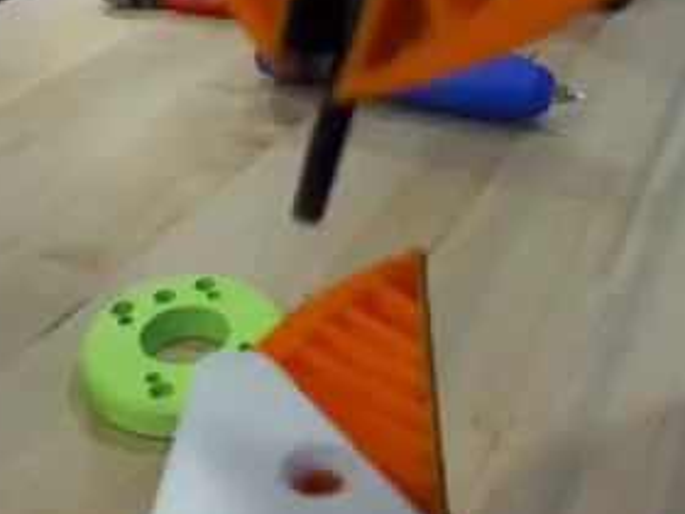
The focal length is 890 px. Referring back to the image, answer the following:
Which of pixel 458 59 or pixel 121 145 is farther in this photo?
pixel 121 145

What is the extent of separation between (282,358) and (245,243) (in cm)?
35.3

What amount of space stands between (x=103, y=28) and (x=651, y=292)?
48.5 cm

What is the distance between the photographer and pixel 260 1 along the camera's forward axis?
5.09 inches

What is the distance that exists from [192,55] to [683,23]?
416 mm

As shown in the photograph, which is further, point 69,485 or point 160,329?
point 160,329

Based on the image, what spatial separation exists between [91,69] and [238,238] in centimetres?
24.5

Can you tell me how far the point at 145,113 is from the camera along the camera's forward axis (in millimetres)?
606

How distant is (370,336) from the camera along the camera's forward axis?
0.147m

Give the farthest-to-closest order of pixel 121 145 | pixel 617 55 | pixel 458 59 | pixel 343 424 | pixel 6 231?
pixel 617 55 → pixel 121 145 → pixel 6 231 → pixel 343 424 → pixel 458 59

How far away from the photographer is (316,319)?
0.143 meters

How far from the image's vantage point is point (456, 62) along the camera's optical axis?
11.7 cm

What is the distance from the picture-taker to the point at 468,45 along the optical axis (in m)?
0.115

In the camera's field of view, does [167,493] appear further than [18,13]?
No

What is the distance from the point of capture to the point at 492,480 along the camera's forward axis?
0.356 metres

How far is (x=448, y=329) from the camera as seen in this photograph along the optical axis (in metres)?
0.430

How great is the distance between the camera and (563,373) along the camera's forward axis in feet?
1.327

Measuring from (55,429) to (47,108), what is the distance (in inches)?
11.64

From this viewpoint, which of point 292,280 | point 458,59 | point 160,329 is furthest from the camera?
point 292,280

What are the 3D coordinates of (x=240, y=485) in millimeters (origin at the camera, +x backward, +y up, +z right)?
(-142, -36, -16)

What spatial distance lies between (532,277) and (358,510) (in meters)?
0.328

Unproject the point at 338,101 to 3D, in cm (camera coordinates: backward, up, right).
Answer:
(-12.8, 2.2, 0.0)

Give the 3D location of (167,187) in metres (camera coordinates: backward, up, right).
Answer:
(-0.532, 0.041, -0.101)
